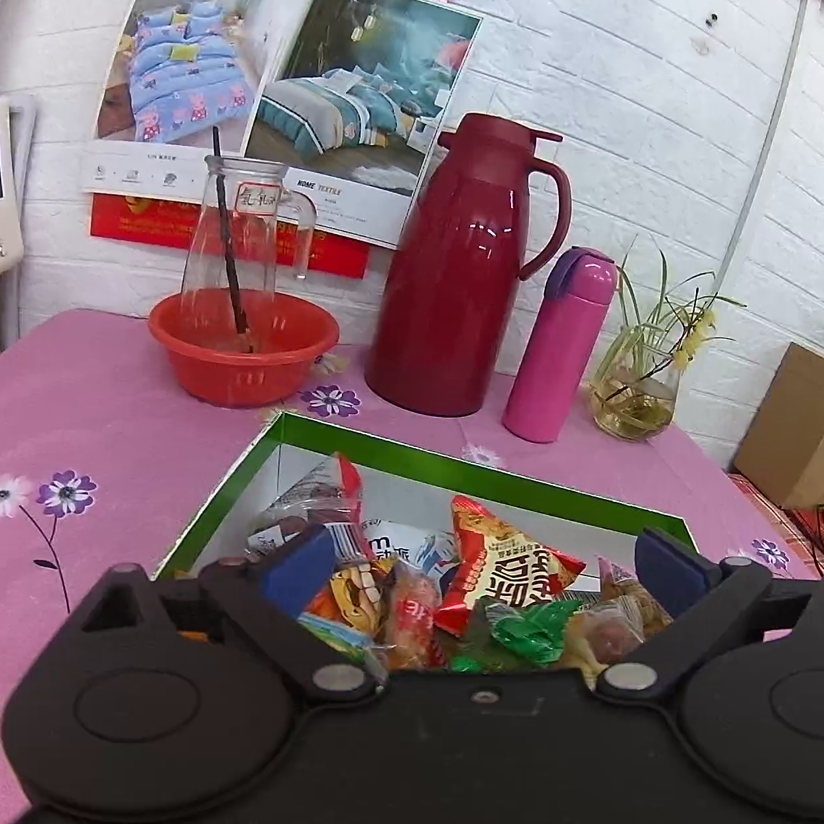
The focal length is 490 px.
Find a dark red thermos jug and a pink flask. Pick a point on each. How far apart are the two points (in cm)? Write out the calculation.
Dark red thermos jug: at (467, 268), depth ≈ 45.2 cm
Pink flask: at (560, 347), depth ≈ 46.8 cm
Offset in the image plane ≈ 11.6 cm
Depth offset = 46.8 - 45.2 = 1.6 cm
Total distance = √(offset in the image plane² + depth offset²) = √(11.6² + 1.6²) = 11.7 cm
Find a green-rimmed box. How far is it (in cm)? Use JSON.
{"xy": [467, 470], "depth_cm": 30.3}
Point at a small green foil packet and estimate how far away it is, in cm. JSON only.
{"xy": [527, 629], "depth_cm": 16.9}
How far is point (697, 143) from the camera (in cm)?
53.7
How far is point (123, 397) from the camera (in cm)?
35.2
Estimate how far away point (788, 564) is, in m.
0.428
